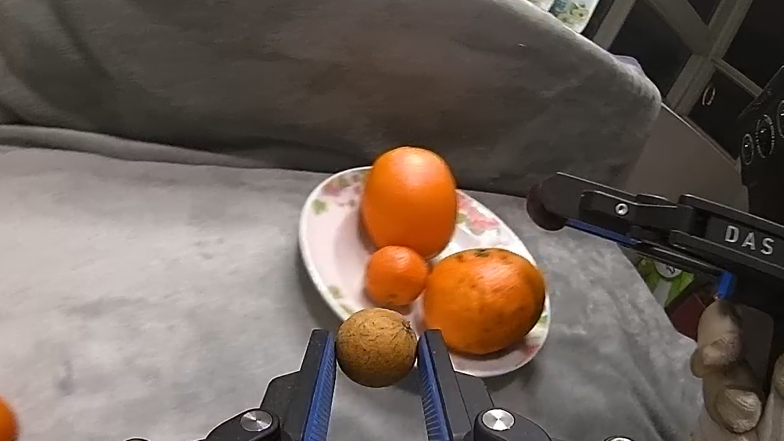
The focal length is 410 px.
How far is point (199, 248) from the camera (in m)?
0.234
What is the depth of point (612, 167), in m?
0.467
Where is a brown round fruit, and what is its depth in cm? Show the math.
Location: (375, 339)
Edge pixels: (376, 308), (376, 386)
Apparent span = 386 - 308 = 78 px
Real span: about 2.4 cm
Distance = focal length * real span / apparent span = 410 * 2.4 / 78 = 12.6 cm
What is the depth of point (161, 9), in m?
0.204
